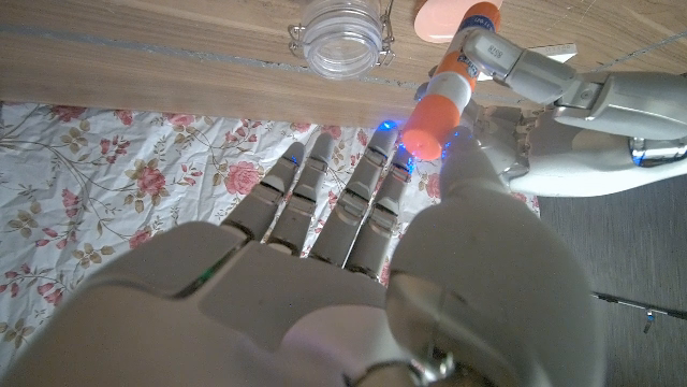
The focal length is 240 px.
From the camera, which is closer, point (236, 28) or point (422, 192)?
point (236, 28)

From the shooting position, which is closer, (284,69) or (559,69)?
(559,69)

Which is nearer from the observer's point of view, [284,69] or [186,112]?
[284,69]

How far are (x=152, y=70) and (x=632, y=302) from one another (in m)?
2.276

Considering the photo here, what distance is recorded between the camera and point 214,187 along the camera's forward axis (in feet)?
1.930

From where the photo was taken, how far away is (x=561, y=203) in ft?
5.118

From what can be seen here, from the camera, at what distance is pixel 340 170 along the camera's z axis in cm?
68.9

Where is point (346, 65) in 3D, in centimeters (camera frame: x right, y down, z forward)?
(-0.1, -12.6, 24.0)

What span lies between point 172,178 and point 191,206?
7.2 centimetres

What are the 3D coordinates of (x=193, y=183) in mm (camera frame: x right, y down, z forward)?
(-368, -41, 575)

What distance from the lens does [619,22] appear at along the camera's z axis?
33.6 cm

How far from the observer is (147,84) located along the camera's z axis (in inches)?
16.68

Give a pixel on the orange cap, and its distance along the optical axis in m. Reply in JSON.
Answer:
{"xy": [439, 111], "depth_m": 0.140}

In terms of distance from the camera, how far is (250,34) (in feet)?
1.053

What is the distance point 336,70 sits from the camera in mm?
246

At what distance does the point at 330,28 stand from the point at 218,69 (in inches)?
11.08

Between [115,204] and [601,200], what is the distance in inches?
85.26

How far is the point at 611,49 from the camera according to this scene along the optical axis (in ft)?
1.315

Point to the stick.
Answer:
(454,85)
